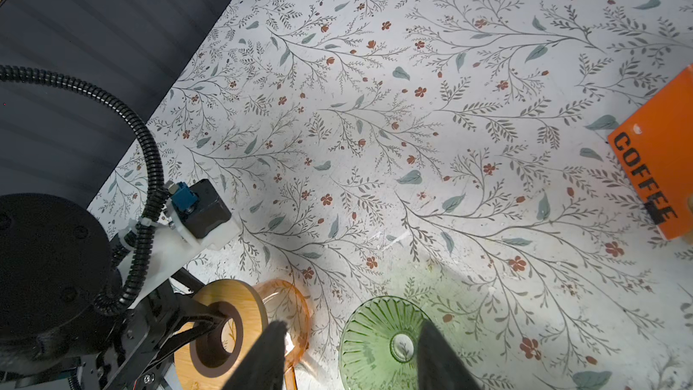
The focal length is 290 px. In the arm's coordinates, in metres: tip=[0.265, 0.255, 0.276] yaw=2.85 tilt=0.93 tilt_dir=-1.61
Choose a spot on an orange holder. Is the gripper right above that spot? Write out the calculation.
Orange holder: at (666, 145)
Where the gripper would land: (421, 317)
Offset right in the picture ≈ 0.231 m
Offset up in the picture ≈ 0.130 m
Picture right, in the arm's axes = (cos(yaw), sin(yaw)) = (cos(2.85), sin(2.85)) = (-0.958, 0.287)
Picture up, in the arm's axes = (-sin(yaw), cos(yaw)) = (-0.287, -0.958)
Move = offset right · picture right + offset up · picture up = 0.231 · (-0.958, 0.287) + 0.130 · (-0.287, -0.958) = (-0.259, -0.058) m
Target = tip + move = (0.265, 0.255) + (-0.259, -0.058) = (0.006, 0.197) m
Distance to move = √((-0.259)² + (-0.058)²) = 0.265 m
Lined up (within 0.02 m)? 0.265 ≥ 0.02, so no
